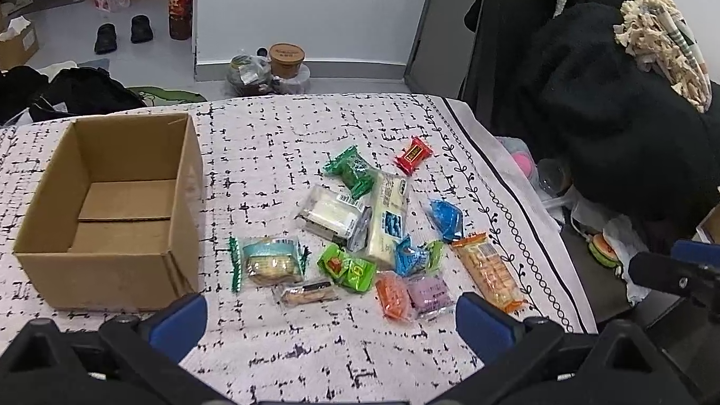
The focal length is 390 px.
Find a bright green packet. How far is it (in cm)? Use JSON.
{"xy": [353, 273], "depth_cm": 39.5}
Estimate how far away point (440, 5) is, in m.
1.374
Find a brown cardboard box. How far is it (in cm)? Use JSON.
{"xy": [14, 51], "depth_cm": 131.7}
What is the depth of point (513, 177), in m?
0.523
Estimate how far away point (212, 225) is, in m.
0.435
